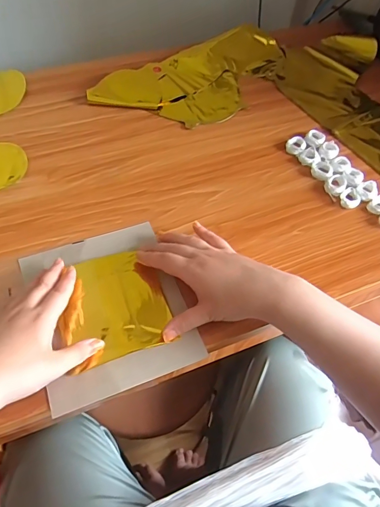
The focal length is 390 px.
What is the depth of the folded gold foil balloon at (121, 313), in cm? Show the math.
Endpoints: (56, 330), (163, 293)
Physical size ≈ 12.7 cm
Size in pixels = sqrt((163 - 56)^2 + (330 - 293)^2) = 113 px
Distance from the camera = focal length * physical size / size in pixels = 390 * 12.7 / 113 = 43.8 cm
